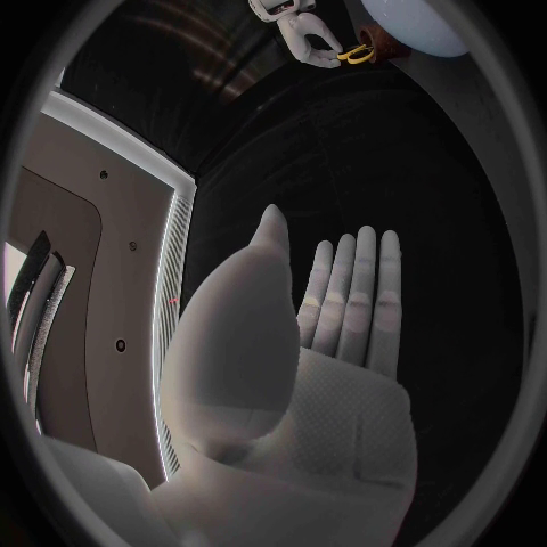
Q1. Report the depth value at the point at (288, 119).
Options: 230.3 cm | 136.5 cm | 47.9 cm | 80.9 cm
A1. 80.9 cm

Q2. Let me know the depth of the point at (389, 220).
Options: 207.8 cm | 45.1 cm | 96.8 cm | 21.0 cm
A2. 45.1 cm

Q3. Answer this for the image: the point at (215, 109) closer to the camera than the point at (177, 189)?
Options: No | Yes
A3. Yes

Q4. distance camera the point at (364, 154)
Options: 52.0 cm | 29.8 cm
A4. 52.0 cm

